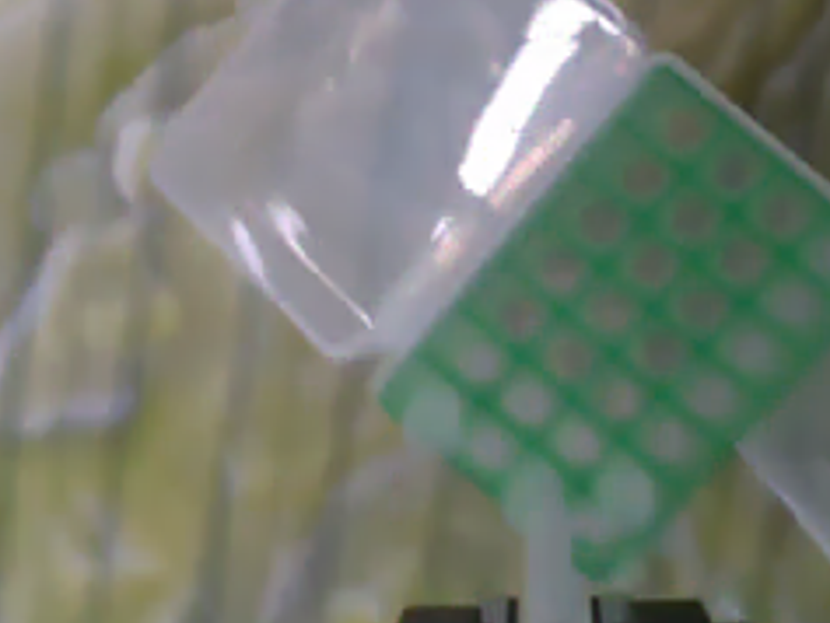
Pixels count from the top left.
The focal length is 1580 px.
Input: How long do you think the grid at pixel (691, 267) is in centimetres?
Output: 12.2 centimetres
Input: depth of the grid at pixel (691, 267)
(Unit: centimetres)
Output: 41.7 centimetres
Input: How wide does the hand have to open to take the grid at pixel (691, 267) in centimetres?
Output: 8.3 centimetres
